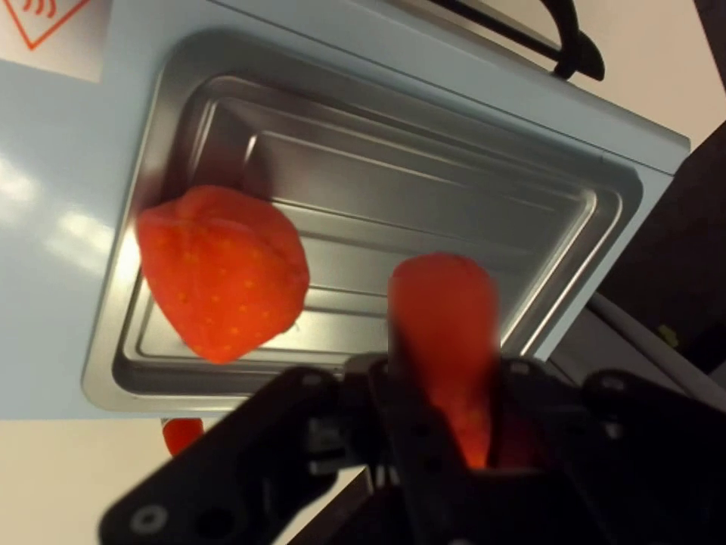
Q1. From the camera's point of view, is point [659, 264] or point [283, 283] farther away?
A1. point [659, 264]

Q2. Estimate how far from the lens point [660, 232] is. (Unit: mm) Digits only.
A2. 2198

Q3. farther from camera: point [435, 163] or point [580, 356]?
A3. point [580, 356]

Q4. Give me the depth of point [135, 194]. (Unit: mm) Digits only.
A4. 170

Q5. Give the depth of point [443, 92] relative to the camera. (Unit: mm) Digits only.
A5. 202

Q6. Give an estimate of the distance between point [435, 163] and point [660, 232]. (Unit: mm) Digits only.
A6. 2260

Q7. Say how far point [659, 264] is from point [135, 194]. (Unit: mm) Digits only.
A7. 2489

